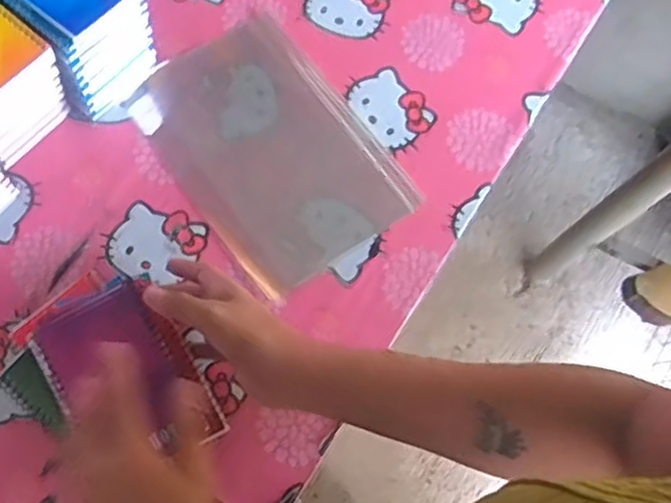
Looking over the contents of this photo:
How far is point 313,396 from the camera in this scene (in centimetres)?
45.9

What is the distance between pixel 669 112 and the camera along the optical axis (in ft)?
6.230

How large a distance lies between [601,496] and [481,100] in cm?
49.1

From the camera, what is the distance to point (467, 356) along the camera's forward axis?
1.564 m

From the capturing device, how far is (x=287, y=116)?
0.656 metres

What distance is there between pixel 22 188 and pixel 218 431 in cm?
28.0

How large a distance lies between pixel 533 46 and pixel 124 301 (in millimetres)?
496

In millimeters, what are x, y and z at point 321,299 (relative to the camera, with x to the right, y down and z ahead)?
(-14, 41, 591)

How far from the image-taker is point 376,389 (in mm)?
460

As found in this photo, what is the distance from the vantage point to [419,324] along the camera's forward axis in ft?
5.062

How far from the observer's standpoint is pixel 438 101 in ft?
2.271

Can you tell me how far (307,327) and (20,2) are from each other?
14.10 inches

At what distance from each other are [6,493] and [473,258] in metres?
1.321

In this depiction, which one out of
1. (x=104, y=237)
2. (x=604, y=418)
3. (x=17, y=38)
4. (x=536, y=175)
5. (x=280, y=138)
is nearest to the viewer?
(x=604, y=418)

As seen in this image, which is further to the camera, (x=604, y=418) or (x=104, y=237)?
(x=104, y=237)

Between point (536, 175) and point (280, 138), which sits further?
point (536, 175)

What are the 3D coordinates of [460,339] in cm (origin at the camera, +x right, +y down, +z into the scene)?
(26.7, 19.5, 156.5)

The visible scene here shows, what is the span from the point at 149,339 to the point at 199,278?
0.062 m

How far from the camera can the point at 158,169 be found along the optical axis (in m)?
0.611

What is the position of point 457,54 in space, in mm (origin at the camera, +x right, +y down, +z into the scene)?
(118, -197, 721)

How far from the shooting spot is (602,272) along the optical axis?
1.673 metres

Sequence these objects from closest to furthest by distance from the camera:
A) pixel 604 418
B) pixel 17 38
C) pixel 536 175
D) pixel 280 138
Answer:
pixel 604 418
pixel 17 38
pixel 280 138
pixel 536 175

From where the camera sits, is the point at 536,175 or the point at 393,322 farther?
the point at 536,175
